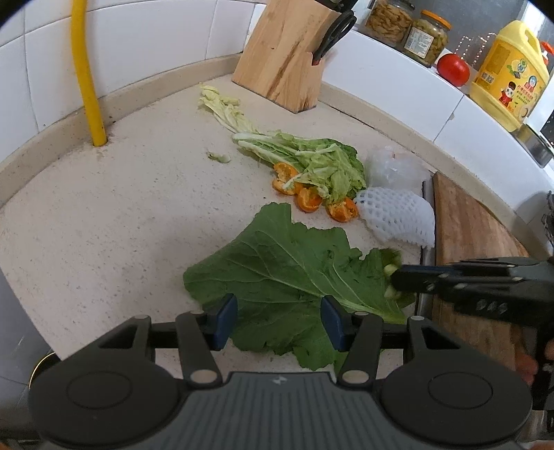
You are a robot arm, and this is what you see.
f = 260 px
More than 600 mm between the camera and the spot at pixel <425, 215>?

no

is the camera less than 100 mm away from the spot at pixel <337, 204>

no

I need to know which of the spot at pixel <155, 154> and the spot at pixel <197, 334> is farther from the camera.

the spot at pixel <155, 154>

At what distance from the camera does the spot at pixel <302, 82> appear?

356 mm

